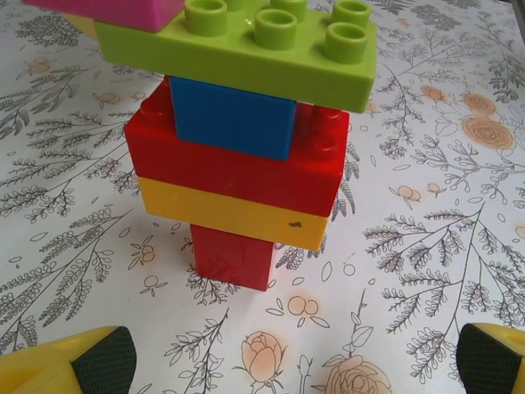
Report the horizontal and vertical correction that brings the gripper in line with the magenta brick near (x=149, y=15). Give it in cm. Reply in plain English.
Answer:
Shift 3.0 cm to the left and 7.8 cm up.
Report the horizontal and vertical correction that brings the gripper in line with the green brick near (x=234, y=55). Give it in cm. Reply in plain English.
Answer:
Shift 1.3 cm to the left and 7.0 cm up.
how far ahead of the gripper tips is the magenta brick near (x=149, y=15) along its axis
Give it in cm. Reply in plain English.
Answer:
The magenta brick near (x=149, y=15): 1.0 cm.
